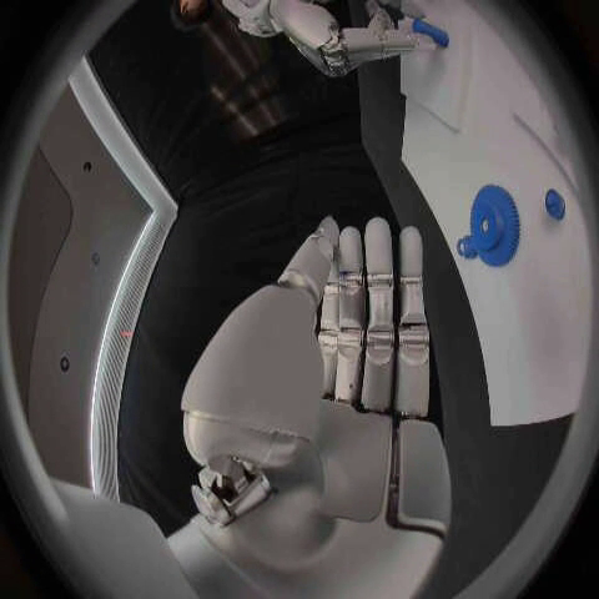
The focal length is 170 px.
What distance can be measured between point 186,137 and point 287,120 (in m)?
0.730

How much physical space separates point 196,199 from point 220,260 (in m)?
0.806

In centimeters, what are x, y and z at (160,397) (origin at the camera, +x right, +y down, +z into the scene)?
(-83.8, 46.3, 72.4)

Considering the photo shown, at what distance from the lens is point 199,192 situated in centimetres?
121.9

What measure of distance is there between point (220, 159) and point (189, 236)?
528 millimetres

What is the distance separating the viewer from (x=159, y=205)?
1.108 m

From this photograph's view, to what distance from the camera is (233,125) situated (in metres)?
0.842

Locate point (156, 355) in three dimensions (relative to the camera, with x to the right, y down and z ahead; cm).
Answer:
(-93.6, 28.5, 82.4)

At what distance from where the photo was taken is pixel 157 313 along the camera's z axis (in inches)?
36.80

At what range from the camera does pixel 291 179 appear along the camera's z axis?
957 millimetres

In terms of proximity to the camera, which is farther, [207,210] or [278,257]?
[207,210]

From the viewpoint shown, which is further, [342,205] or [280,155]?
[280,155]

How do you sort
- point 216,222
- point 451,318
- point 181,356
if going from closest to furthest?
point 451,318, point 181,356, point 216,222

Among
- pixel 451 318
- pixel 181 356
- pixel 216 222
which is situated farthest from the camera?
pixel 216 222

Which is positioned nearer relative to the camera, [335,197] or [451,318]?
[451,318]

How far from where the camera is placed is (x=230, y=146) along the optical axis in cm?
95.7

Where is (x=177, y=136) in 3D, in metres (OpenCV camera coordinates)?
(-0.886, -0.930, 0.791)

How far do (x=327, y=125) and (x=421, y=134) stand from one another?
0.988 m

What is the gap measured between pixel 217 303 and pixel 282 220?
489mm

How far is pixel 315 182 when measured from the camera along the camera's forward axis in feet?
2.931

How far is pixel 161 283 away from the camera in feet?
3.355

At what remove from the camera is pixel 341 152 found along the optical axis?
93.2 centimetres

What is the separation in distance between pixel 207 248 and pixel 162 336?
545mm
